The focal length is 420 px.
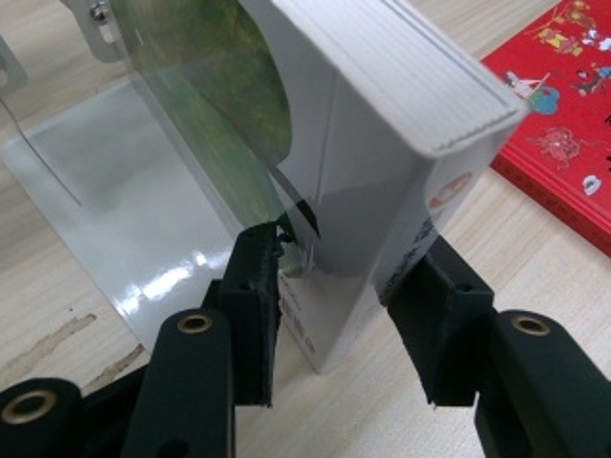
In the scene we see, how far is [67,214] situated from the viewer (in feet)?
0.591

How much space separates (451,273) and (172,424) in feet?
0.173

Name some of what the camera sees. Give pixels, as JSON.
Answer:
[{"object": "thick white book", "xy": [373, 124]}, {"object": "clear acrylic book rack", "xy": [88, 172]}]

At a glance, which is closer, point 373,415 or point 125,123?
point 373,415

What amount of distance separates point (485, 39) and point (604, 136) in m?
0.094

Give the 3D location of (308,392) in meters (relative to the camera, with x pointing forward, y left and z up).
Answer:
(0.153, -0.001, -0.060)

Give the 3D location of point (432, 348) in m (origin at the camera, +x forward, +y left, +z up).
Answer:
(0.078, -0.024, -0.022)

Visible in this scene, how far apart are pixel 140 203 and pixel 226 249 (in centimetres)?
4.6

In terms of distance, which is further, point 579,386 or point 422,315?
point 422,315

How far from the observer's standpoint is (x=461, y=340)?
74mm

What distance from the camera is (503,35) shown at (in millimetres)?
258

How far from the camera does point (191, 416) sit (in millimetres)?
51

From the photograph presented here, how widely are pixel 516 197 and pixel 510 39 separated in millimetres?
105

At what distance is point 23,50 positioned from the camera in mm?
229

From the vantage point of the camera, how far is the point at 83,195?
185 millimetres

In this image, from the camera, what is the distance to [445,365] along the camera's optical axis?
3.00 inches

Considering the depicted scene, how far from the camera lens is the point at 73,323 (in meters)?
0.159

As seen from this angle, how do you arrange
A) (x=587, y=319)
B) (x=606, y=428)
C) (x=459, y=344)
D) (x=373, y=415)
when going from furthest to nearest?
1. (x=587, y=319)
2. (x=373, y=415)
3. (x=459, y=344)
4. (x=606, y=428)
